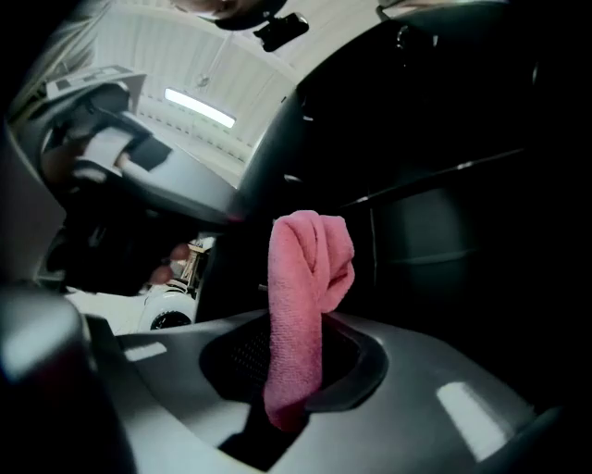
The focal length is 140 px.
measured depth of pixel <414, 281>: 20.9 cm
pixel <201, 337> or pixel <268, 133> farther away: Pixel <268, 133>
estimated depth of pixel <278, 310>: 6.9 cm
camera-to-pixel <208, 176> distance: 7.0 cm
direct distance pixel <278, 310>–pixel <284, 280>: 1.7 cm
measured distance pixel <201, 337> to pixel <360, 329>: 7.3 cm
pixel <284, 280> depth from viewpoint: 7.2 cm
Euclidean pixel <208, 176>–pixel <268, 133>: 12.3 cm
